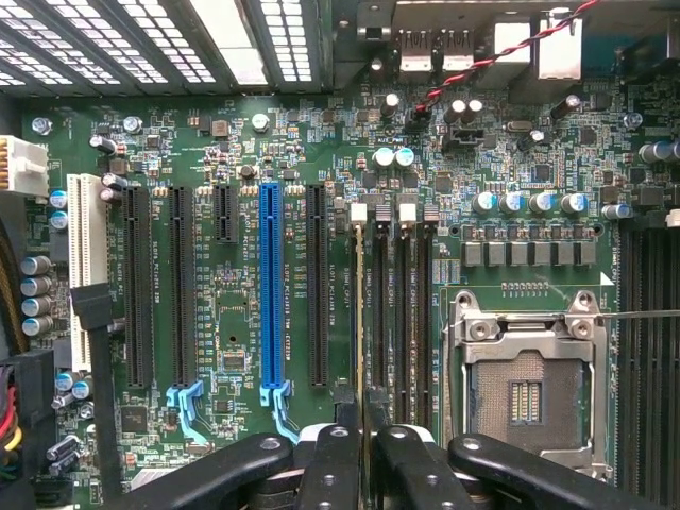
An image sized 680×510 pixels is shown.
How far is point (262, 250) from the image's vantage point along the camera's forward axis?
0.183 m

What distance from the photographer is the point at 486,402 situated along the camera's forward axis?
191 mm

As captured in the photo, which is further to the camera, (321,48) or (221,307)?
(221,307)

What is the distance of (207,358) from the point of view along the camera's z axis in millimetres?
194

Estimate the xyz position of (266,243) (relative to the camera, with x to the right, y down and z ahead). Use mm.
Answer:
(-32, -7, 183)

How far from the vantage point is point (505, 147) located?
19.1cm

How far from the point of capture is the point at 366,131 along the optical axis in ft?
0.627

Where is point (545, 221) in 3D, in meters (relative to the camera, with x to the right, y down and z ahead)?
(0.095, -0.018, 0.192)

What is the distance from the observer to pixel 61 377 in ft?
0.611

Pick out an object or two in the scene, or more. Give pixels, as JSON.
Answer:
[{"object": "ram", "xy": [358, 320]}]

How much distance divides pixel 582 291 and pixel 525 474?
13.6cm

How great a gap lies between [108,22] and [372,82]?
106mm

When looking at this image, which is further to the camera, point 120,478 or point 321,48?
point 120,478

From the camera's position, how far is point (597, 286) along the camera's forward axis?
19.3 cm

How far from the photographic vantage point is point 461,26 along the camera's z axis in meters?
0.168

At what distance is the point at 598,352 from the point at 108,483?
9.17 inches

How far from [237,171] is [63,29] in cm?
7.9
